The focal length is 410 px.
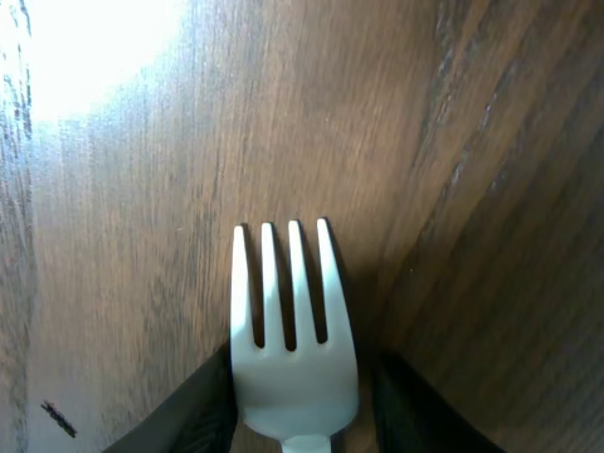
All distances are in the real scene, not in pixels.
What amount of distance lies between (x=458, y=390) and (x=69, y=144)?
0.099 metres

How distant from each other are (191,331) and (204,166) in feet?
0.125

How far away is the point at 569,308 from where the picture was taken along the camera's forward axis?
87mm

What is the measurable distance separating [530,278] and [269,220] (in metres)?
0.054

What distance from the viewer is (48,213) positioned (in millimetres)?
74

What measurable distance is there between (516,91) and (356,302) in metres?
0.048

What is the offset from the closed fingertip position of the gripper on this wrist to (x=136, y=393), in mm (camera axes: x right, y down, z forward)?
(-38, 6, 2)

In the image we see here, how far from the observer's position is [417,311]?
0.087 meters

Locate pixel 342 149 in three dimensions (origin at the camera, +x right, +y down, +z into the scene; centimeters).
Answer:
(0.7, -1.3, 7.0)

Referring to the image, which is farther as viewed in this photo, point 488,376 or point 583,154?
point 488,376

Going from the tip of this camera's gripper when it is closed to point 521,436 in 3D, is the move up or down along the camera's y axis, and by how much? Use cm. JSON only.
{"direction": "down", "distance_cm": 2.2}

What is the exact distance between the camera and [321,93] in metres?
0.065

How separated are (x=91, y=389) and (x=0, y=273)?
0.035 m

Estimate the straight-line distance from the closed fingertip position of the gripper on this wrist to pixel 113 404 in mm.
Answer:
46

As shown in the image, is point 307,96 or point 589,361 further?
point 589,361

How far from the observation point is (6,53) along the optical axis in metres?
0.061

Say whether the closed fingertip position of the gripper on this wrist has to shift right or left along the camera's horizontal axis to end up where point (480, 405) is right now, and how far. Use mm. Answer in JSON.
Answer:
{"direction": "right", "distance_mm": 46}

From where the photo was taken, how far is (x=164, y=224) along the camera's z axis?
2.98 inches

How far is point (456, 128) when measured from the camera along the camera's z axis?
0.068 m

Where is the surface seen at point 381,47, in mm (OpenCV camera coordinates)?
(12, -27, 62)

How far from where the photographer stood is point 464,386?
0.098m

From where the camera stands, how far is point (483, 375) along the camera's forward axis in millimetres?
96

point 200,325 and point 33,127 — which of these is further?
point 200,325

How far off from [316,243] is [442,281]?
28 millimetres

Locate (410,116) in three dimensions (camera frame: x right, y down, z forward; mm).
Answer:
(18, -18, 67)
